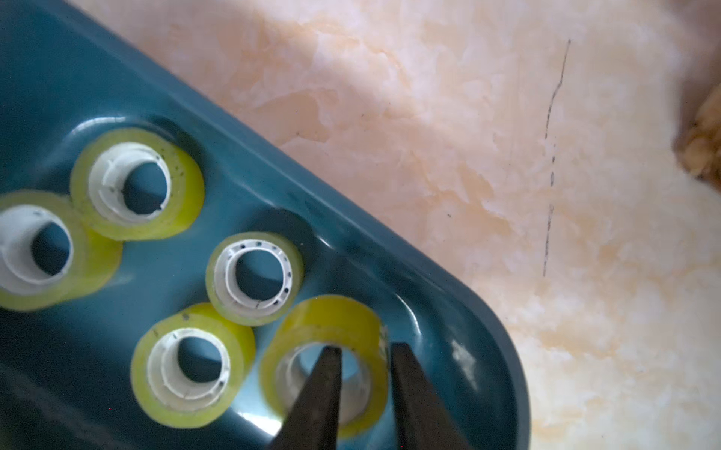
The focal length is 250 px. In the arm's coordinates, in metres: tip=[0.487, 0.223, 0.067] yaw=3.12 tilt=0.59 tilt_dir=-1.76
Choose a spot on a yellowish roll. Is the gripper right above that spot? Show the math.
Yellowish roll: at (128, 147)
Spot straight below the gripper: (361, 366)
Gap right in the image ≈ -0.109 m
Gap up in the image ≈ 0.086 m
Image right, in the arm's axes = (cos(yaw), sin(yaw)) = (cos(3.12), sin(3.12)) = (-1.000, 0.022)
Image up, in the arm's axes = (-sin(yaw), cos(yaw)) = (-0.022, -1.000)
Move = gap right × image right + gap up × image up = -0.109 × (-1.000, 0.022) + 0.086 × (-0.022, -1.000) = (0.107, -0.088) m
Goal = tip + move = (0.487, 0.223) + (0.107, -0.088) = (0.594, 0.135) m
Distance to move = √(0.107² + (-0.088)²) = 0.139 m
Lined up (within 0.02 m)? 0.139 ≥ 0.02, so no
